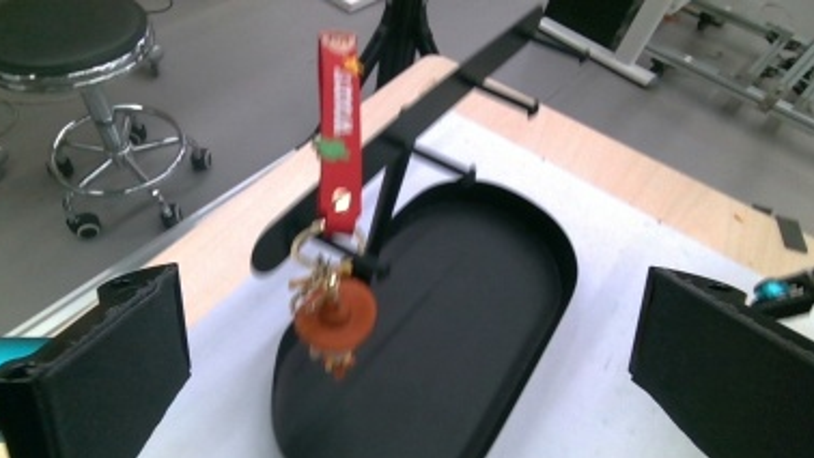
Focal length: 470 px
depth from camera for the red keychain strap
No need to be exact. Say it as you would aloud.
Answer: twenty-one centimetres
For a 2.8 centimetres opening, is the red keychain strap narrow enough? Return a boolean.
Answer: true
